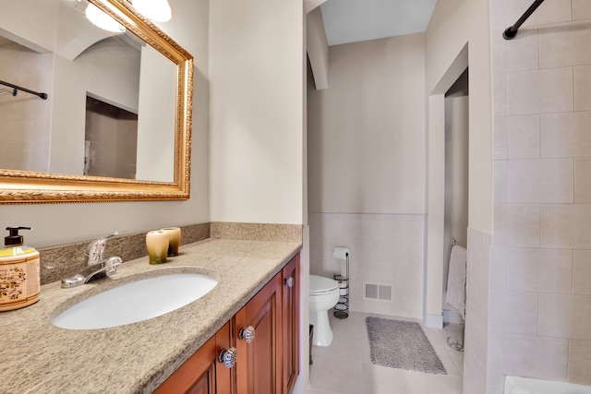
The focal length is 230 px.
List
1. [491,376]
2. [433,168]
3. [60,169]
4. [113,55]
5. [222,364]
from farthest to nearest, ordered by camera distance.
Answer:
[433,168], [491,376], [113,55], [60,169], [222,364]

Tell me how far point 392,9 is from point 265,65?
4.62 ft

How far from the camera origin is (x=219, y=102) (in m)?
1.38

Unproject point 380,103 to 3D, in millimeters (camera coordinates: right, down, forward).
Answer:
(837, -914, 2242)

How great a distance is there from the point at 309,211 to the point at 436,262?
124 cm

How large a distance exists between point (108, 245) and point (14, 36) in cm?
65

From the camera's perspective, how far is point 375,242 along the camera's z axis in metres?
2.24

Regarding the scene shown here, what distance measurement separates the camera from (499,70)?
3.55 feet

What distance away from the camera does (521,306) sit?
1.07 m

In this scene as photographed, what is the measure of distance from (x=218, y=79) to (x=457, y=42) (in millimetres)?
1545

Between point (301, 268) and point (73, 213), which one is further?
point (301, 268)

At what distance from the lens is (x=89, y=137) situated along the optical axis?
2.56 feet

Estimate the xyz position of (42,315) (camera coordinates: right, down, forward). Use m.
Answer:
(-0.54, 0.25, 0.48)

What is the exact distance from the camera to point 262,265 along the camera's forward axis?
0.84 m

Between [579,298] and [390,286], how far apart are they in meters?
1.30

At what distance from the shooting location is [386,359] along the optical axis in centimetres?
161

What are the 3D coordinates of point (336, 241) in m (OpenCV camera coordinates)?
(0.42, 0.45, 2.35)

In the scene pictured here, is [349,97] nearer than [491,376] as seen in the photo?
No

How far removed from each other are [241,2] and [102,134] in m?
1.13

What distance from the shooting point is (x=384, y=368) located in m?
1.53

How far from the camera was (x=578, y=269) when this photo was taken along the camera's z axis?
3.34 feet

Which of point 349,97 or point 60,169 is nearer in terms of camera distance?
point 60,169

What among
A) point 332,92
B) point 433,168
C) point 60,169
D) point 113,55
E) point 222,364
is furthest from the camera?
point 332,92
